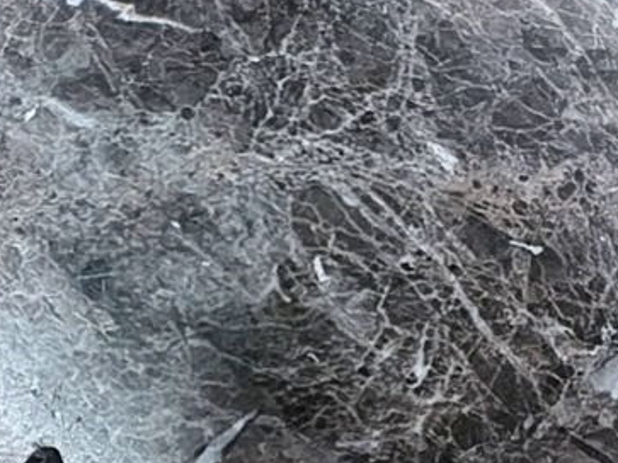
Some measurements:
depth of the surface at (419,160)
13.7 cm.
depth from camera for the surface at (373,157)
13.7 cm.
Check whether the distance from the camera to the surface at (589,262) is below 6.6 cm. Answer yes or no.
No.
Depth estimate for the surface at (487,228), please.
13.4 cm.
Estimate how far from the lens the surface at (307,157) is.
13.7 cm.
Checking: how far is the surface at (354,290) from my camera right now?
13.1 cm.
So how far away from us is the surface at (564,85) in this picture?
14.2 cm.
